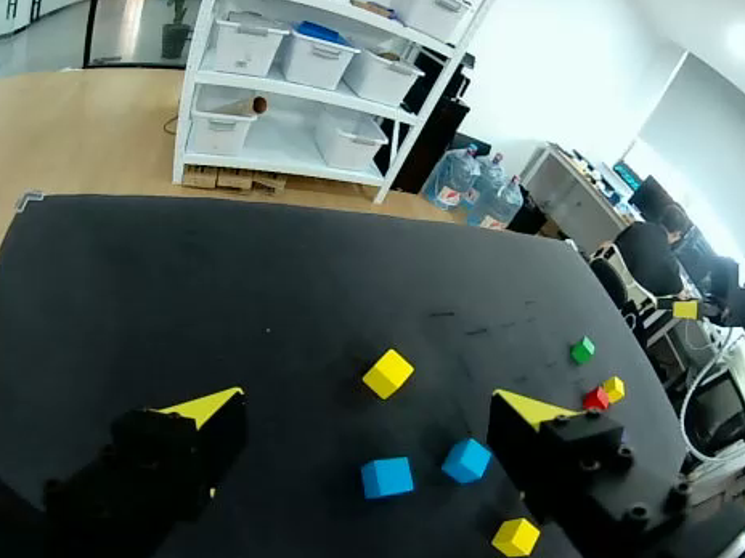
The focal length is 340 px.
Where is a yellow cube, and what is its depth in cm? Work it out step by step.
Position in the image: (392, 369)
Edge pixels: (372, 390), (403, 359)
Apparent span = sqrt((403 - 372)**2 + (390 - 359)**2) = 44 px
Real span ~ 4.1 cm
Distance from the camera = focal length * real span / apparent span = 340 * 4.1 / 44 = 31.7 cm
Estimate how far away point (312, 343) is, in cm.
31.6
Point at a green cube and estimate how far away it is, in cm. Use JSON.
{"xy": [582, 351], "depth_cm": 46.7}
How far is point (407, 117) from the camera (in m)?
1.514
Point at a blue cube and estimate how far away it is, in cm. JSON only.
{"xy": [468, 460], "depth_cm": 25.8}
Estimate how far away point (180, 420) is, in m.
0.069
